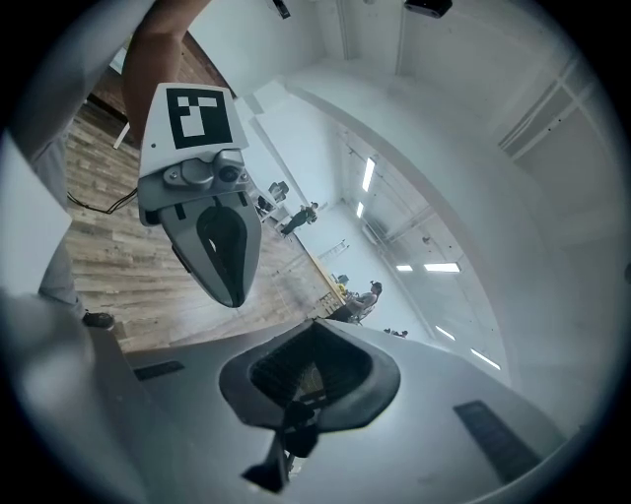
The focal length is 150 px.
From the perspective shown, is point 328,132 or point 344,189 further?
point 344,189

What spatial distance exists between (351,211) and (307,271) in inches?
135.12

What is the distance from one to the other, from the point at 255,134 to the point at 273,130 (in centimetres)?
41.3

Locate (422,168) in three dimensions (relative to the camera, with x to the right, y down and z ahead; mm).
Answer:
(1087, -759, 1178)

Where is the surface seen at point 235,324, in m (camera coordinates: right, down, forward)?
(-0.881, 0.902, 1.464)

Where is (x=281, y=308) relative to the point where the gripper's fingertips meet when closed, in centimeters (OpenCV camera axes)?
(-56.6, 111.5, 247.6)

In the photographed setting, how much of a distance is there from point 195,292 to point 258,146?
328.7 cm

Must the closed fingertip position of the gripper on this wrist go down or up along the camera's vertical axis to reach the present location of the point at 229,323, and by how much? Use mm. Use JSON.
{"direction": "down", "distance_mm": 807}

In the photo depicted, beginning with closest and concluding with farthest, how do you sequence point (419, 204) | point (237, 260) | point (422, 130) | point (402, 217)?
point (237, 260)
point (422, 130)
point (419, 204)
point (402, 217)

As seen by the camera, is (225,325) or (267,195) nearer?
(225,325)

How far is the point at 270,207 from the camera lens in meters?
4.273

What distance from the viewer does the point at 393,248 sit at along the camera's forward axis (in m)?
6.077

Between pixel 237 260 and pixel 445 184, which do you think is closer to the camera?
pixel 237 260

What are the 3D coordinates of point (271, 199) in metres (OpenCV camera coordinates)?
(-1.078, -1.212, 3.749)

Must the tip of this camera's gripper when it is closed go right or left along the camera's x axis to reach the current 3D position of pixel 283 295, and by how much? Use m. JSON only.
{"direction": "left", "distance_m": 0.601}

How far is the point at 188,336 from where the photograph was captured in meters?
0.905

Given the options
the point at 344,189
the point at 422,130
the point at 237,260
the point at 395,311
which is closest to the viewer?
the point at 237,260

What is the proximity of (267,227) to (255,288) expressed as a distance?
3.028m

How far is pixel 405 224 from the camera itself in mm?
4632

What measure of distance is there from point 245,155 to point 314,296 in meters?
4.421

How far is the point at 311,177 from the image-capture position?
16.597 ft

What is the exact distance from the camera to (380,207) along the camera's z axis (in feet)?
18.410

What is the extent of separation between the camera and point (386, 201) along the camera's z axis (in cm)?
491.7

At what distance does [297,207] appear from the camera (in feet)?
20.169

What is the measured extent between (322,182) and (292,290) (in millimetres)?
4331

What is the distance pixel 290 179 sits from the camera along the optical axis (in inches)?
180.99

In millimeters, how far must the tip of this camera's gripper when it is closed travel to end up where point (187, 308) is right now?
1565
